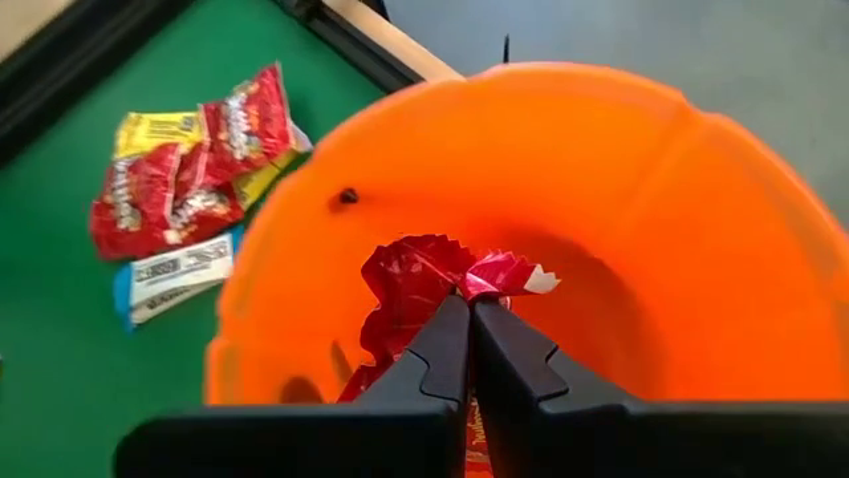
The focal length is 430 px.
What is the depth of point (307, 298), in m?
0.17
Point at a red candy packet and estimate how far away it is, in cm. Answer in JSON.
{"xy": [130, 207], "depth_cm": 29.3}
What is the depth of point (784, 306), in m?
0.12
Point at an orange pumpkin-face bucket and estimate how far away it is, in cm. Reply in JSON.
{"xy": [559, 163], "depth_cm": 17.7}
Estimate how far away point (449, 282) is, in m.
0.11
